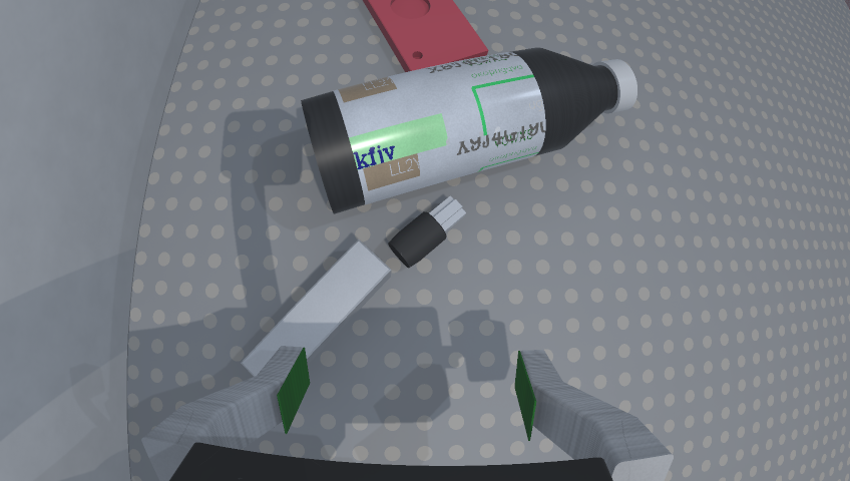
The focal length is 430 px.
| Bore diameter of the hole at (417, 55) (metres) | 0.006 |
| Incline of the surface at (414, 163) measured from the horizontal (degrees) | 57 |
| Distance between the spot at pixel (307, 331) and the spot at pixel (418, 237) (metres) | 0.066 |
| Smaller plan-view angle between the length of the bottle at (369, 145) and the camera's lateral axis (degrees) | 19 |
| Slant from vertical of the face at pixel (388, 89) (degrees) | 70 |
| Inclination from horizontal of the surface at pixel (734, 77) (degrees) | 0 |
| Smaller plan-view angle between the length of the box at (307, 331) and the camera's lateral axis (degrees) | 48 |
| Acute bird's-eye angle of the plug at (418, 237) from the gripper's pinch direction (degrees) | 42 |
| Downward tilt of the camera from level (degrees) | 75 |
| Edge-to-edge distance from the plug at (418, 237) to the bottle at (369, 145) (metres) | 0.008 |
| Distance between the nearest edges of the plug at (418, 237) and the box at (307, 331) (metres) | 0.009 |
